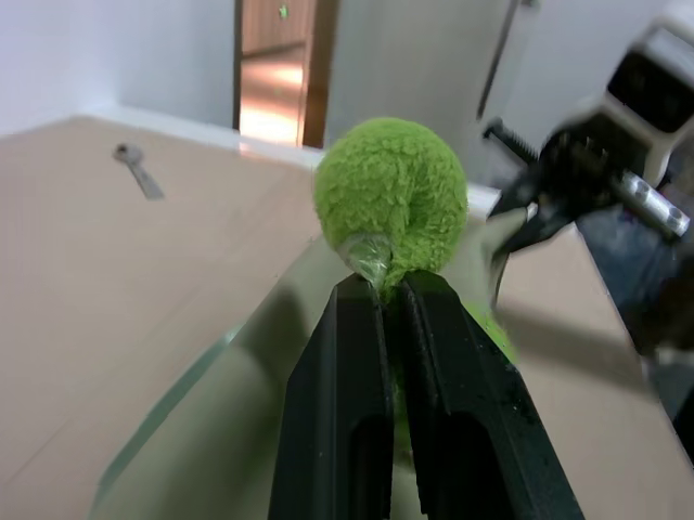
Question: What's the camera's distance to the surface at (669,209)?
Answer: 20.9 centimeters.

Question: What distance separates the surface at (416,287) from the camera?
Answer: Roughly 8.2 centimeters.

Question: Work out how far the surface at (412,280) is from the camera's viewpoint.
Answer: 8.7 centimeters or so.

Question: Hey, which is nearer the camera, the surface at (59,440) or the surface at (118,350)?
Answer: That's the surface at (59,440).

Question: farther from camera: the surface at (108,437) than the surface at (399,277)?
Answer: Yep.

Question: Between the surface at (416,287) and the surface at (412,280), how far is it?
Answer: About 0.5 centimeters apart.

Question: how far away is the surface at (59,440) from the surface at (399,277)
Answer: Looks like 23.4 centimeters.

